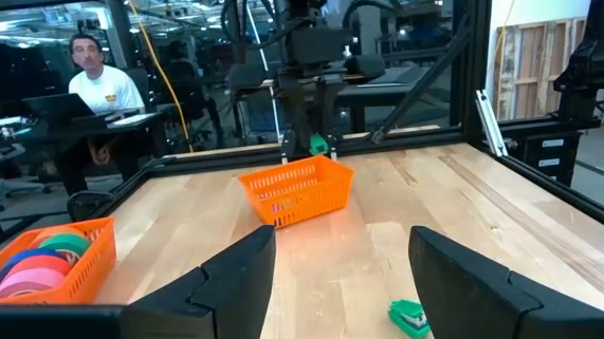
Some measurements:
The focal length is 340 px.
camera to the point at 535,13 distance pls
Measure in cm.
292.9 centimeters
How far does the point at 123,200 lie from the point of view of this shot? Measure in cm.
65.7 centimeters
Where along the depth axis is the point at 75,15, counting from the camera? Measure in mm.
3107 millimeters
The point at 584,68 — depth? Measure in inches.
27.2 inches
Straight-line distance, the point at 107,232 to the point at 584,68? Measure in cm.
91.2 centimeters
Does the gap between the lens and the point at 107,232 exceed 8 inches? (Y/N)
Y
